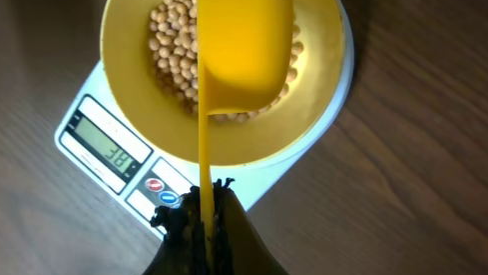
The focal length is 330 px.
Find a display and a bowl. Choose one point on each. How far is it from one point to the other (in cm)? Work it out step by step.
Display: pixel (86, 130), depth ≈ 25.3 cm
Bowl: pixel (245, 142), depth ≈ 17.6 cm
Gap in the image plane ≈ 11.4 cm
Depth gap = 25.3 − 17.6 = 7.7 cm
Total distance = √(gap in the image plane² + depth gap²) = √(11.4² + 7.7²) = 13.8 cm
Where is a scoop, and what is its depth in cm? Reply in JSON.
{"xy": [245, 7], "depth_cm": 10.1}
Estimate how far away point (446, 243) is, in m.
0.227
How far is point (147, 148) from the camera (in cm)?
24.2
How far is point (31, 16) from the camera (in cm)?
26.4
